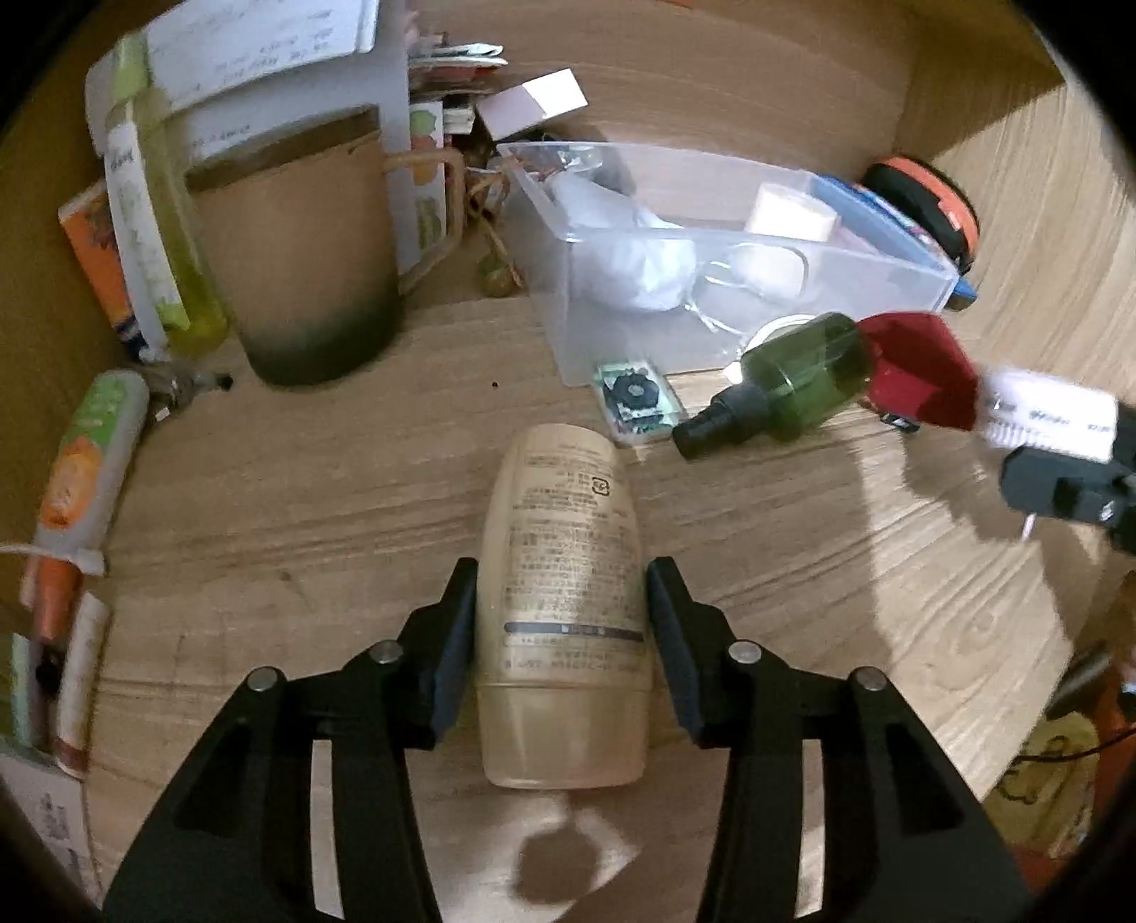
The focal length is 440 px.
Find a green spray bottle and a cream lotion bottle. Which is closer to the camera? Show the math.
Green spray bottle: at (789, 388), depth ≈ 14.9 cm
Cream lotion bottle: at (561, 561), depth ≈ 10.2 cm
Compare the depths: 10.2 < 14.9
Closer: cream lotion bottle
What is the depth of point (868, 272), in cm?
16.1
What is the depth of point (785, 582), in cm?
13.4
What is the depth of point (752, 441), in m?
0.173
